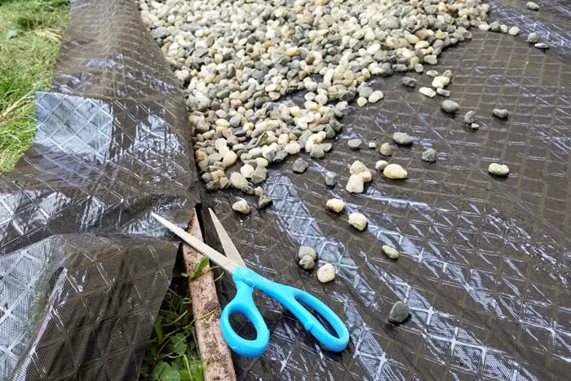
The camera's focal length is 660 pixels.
- Whats the length of the scissors
(Unit: cm)
- 19.1 cm
- What is the longest dimension of the metal scissor blade pair? (Unit: cm)
- 8.9 cm
- If I'm looking through this camera, how far away is the metal scissor blade pair? (Unit: cm)
- 58.8 cm
